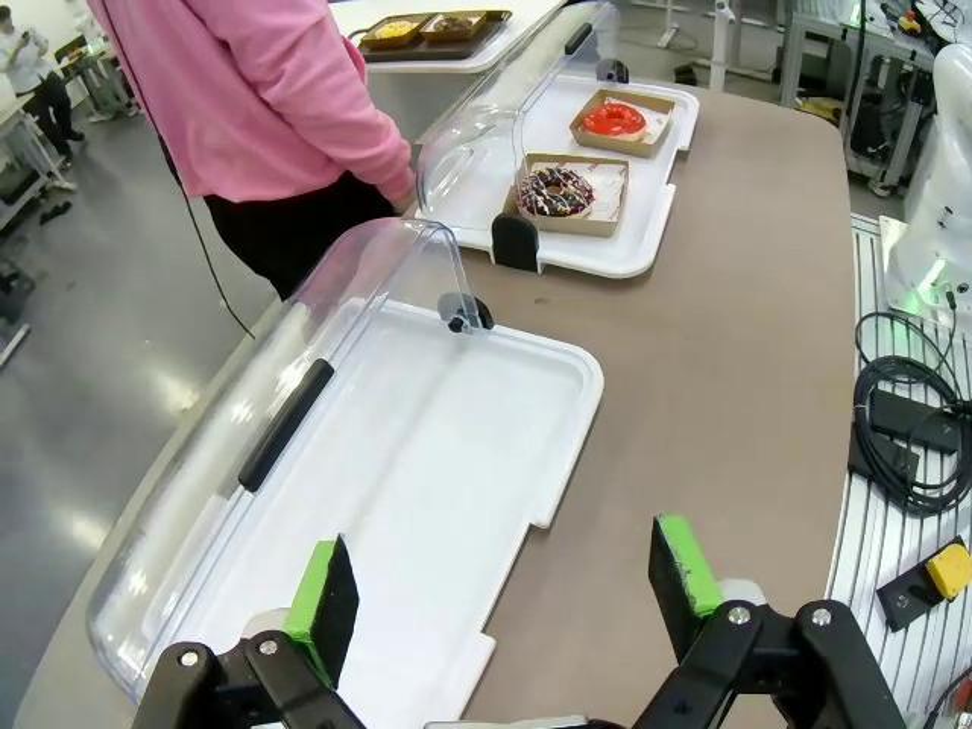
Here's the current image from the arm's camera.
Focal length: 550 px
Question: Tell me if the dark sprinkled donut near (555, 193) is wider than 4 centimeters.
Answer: Yep.

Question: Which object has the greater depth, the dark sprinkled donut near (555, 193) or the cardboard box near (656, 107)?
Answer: The cardboard box.

